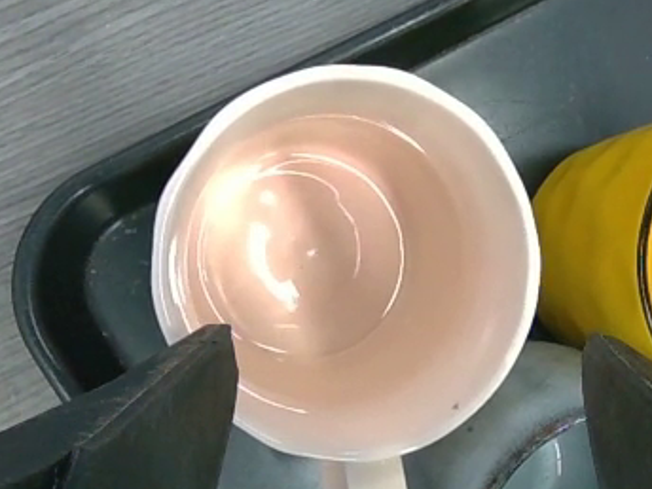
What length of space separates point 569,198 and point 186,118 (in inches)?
4.89

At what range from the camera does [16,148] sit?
236mm

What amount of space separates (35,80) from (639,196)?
0.180 meters

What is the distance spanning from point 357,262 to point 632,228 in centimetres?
9.3

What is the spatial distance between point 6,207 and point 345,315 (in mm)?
108

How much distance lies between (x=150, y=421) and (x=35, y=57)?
0.166 m

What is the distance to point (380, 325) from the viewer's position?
0.243 metres

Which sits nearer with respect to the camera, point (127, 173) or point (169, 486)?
point (169, 486)

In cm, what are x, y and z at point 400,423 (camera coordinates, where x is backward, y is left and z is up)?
(-17.3, -1.8, -4.2)

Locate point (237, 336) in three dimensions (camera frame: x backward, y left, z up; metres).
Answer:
(-0.241, 0.027, -0.029)

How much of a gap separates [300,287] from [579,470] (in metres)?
0.118

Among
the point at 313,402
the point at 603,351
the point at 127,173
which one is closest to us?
the point at 603,351

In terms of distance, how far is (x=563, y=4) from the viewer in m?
0.265

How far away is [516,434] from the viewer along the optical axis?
0.581 feet

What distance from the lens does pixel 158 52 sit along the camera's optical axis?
0.243 meters

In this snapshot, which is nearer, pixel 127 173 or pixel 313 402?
pixel 313 402

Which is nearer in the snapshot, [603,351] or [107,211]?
[603,351]

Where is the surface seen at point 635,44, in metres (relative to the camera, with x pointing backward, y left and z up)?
(-0.271, -0.117, 0.076)

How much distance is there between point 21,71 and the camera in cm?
23.6

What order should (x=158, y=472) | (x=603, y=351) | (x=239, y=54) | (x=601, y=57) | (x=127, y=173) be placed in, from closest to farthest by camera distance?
(x=158, y=472) < (x=603, y=351) < (x=127, y=173) < (x=239, y=54) < (x=601, y=57)

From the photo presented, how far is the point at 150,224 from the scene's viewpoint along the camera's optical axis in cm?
24.3

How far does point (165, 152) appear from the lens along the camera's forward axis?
22.5 centimetres

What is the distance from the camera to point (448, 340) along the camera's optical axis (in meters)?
0.187
